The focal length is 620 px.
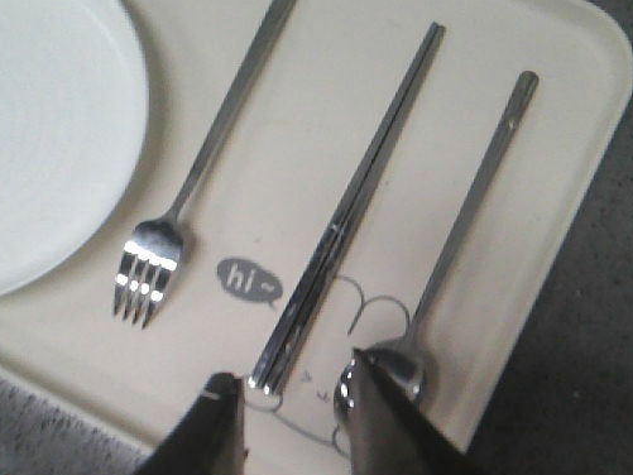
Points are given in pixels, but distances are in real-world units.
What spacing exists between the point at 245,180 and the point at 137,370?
0.099 meters

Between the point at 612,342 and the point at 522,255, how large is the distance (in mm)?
52

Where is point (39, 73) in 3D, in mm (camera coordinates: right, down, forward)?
(-132, -78, 295)

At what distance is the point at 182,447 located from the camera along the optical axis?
0.085 metres

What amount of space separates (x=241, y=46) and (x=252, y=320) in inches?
5.17

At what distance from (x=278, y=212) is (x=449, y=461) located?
0.210 metres

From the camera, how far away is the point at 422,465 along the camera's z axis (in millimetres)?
80

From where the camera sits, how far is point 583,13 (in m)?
0.290

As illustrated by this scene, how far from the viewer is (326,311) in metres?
0.277

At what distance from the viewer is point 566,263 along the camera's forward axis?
0.281 m

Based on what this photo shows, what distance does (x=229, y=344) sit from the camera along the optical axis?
274 millimetres

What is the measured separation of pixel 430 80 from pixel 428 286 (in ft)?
0.319

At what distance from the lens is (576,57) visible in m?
0.297

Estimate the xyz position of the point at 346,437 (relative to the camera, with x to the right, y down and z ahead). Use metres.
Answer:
(0.013, 0.086, 0.266)

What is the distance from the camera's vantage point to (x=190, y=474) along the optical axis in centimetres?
7.8

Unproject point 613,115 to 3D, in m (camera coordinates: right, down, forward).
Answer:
(0.130, -0.053, 0.281)

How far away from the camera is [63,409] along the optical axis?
270 mm

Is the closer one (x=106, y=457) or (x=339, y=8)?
(x=106, y=457)

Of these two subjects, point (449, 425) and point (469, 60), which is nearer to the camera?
point (449, 425)

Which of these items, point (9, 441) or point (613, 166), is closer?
point (9, 441)

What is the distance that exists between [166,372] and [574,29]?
24.2 centimetres
